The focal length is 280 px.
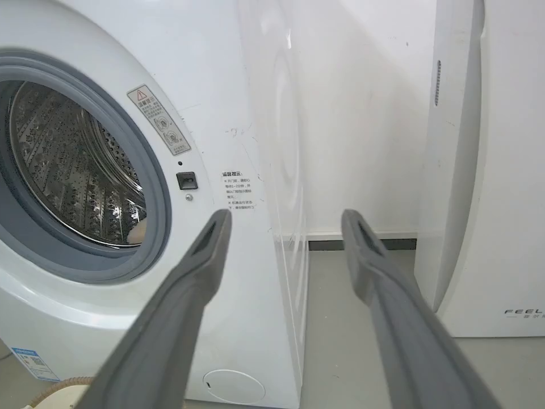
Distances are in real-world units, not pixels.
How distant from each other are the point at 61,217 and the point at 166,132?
0.38 metres

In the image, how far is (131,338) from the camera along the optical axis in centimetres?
6.3

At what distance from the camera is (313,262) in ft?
3.04

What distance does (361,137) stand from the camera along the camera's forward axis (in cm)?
76.0

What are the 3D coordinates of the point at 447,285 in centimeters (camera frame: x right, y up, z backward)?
(36.3, -16.8, -56.5)

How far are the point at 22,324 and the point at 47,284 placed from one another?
0.407ft

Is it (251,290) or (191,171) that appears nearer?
(191,171)

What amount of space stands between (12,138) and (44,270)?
0.23 metres

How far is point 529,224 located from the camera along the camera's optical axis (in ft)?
1.40

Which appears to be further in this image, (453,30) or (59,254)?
(59,254)

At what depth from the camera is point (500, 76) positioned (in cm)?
35.5

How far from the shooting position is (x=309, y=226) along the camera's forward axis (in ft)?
3.08

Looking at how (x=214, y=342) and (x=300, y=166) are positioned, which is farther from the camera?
(x=300, y=166)

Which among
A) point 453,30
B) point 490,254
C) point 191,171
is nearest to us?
point 191,171

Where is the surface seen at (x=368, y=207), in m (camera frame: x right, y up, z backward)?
(0.294, -0.009, -0.850)

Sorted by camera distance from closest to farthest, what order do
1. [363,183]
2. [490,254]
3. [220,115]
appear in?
1. [220,115]
2. [490,254]
3. [363,183]

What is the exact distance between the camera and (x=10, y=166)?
1.531 ft

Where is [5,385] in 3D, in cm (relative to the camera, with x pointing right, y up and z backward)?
(-64.4, -43.8, -65.5)

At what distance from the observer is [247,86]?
0.860 feet

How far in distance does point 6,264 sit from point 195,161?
42.7 cm

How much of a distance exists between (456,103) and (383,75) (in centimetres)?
30.1

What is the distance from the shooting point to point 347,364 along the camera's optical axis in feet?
1.95

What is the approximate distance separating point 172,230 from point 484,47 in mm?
488
